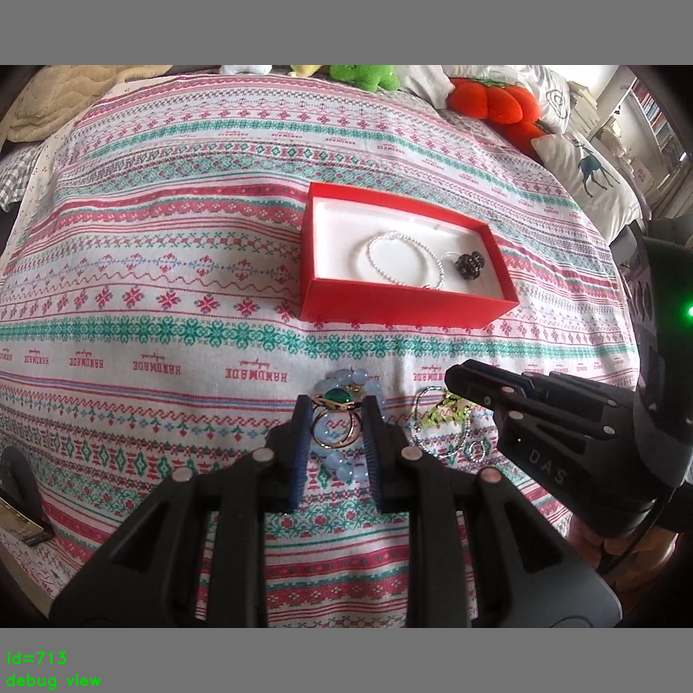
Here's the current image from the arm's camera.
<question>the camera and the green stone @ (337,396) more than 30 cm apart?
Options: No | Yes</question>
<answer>No</answer>
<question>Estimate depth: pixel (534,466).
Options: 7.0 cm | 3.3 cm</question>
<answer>7.0 cm</answer>
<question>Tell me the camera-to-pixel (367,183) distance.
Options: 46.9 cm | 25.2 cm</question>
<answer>25.2 cm</answer>
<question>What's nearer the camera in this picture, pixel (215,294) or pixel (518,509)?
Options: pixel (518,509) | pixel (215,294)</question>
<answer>pixel (518,509)</answer>
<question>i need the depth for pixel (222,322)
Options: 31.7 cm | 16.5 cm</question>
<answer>16.5 cm</answer>
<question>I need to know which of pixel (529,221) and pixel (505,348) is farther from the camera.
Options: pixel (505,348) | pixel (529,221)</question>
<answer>pixel (529,221)</answer>
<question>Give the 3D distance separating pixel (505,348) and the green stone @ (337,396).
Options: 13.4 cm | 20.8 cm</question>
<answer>20.8 cm</answer>
